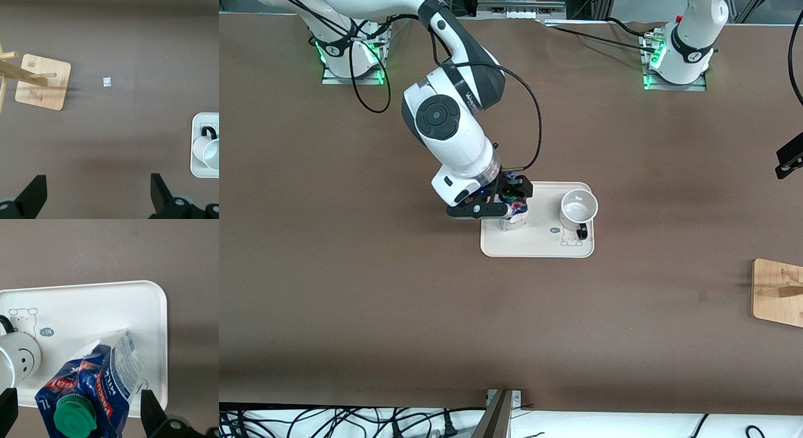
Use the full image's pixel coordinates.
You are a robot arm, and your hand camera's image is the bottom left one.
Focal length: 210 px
What's the sideways correction so the jaws line up with the milk at [96, 393] (cm)?
1.2 cm right
My hand camera: how far up or down to the milk at [96, 393] from my aim (cm)?
0.4 cm up
